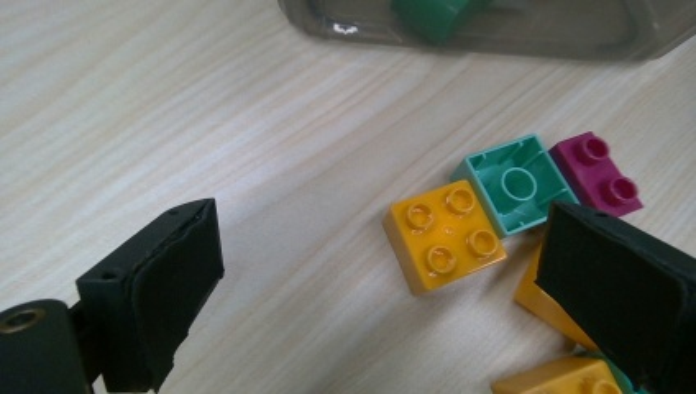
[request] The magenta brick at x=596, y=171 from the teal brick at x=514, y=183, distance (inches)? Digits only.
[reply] 1
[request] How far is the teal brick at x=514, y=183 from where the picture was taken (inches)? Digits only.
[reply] 5
